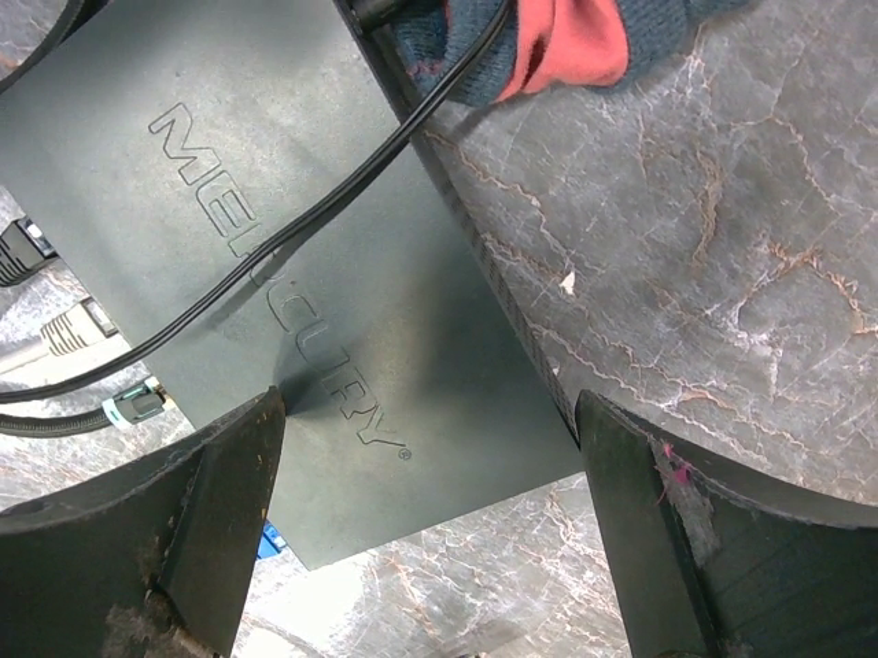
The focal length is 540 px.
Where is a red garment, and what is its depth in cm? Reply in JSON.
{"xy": [571, 40], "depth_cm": 11.1}
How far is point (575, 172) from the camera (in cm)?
14.5
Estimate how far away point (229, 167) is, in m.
0.13
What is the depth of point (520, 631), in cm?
21.1
